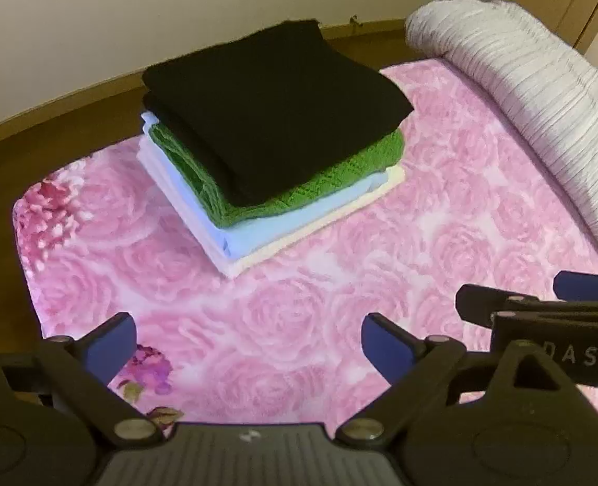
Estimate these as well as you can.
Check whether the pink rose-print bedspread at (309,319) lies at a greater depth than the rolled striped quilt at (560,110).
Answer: no
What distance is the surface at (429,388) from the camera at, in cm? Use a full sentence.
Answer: The surface at (429,388) has a depth from the camera of 7.7 centimeters.
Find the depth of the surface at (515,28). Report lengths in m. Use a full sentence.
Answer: The distance between the lens and the surface at (515,28) is 0.810 meters.
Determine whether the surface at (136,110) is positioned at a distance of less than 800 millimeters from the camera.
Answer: no
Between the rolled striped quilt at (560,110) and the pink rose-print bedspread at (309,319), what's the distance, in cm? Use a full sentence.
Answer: The pink rose-print bedspread at (309,319) lies at a distance from the rolled striped quilt at (560,110) of about 73.5 centimeters.
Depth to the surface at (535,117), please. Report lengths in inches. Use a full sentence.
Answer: From the viewpoint of this photo, the surface at (535,117) is 28.1 inches away.
